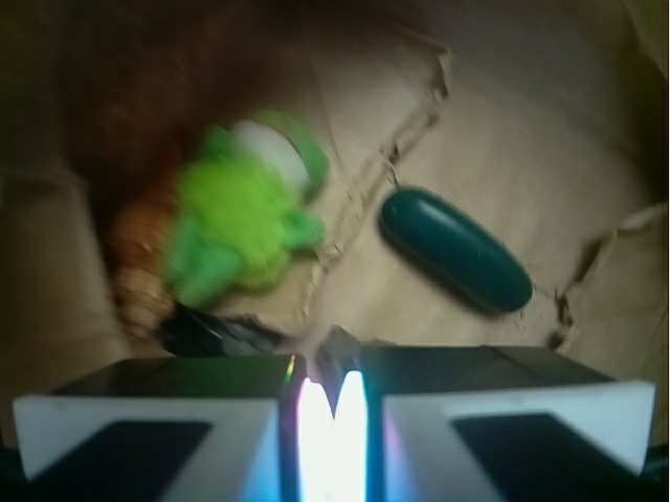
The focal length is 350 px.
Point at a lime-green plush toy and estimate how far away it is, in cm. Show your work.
Location: (243, 220)
Endpoints: (179, 207), (306, 211)
Size in pixels = √((306 - 179)² + (211 - 207)²) = 127 px
Actual size ≈ 4.1 cm
Distance from the camera = focal length × actual size / size in pixels = 350 × 4.1 / 127 = 11.3 cm
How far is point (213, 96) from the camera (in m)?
0.148
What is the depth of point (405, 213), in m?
0.136
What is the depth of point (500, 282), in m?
0.134
